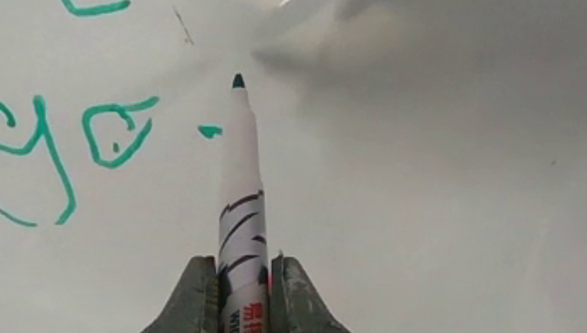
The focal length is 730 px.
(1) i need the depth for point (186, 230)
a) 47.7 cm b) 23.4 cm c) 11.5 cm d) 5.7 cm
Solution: b)
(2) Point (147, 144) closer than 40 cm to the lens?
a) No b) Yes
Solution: b)
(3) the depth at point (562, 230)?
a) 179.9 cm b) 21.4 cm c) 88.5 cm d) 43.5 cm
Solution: b)
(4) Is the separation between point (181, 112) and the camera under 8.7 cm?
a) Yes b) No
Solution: b)
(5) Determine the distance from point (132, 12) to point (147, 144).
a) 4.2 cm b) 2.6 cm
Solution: a)
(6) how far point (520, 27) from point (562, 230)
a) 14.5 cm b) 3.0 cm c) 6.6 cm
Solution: c)
